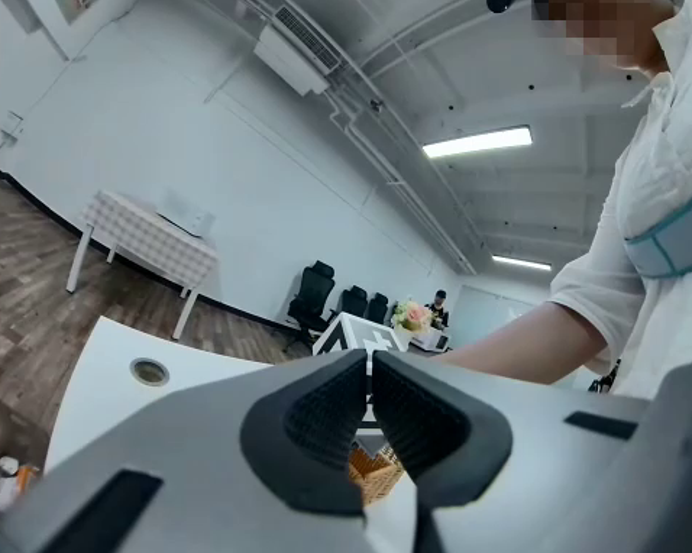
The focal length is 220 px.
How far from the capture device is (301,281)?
9.619 ft

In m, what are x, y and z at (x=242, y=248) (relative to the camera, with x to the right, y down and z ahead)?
(-1.300, -0.331, 2.638)

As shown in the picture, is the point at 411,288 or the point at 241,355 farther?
the point at 411,288

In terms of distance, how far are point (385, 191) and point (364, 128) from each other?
3.895 feet

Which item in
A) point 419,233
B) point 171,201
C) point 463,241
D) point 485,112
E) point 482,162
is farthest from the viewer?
point 463,241

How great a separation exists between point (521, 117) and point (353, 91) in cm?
214.8

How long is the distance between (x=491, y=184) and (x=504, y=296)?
9.345 feet

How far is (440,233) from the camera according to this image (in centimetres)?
406.2

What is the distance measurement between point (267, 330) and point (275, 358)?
66.1 cm

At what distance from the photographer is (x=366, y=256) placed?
374.1cm

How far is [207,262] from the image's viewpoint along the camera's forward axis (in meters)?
1.482

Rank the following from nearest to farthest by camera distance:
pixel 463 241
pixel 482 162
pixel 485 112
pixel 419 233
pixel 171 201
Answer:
pixel 171 201
pixel 485 112
pixel 482 162
pixel 419 233
pixel 463 241

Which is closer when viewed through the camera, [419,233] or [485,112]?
[485,112]

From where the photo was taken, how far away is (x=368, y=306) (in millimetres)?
3902

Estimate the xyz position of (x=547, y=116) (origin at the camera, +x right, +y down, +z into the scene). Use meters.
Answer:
(2.273, -1.778, 1.460)

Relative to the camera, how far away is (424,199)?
152.47 inches

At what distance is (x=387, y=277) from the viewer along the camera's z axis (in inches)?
162.17

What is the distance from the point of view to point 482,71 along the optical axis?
4.822 ft

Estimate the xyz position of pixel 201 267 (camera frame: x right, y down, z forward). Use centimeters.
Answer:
(-104.4, -4.6, 147.0)

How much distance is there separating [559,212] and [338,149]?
4073mm

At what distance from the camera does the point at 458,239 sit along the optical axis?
475.6cm

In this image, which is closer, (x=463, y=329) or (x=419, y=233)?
(x=419, y=233)

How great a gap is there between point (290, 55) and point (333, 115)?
85.0 cm
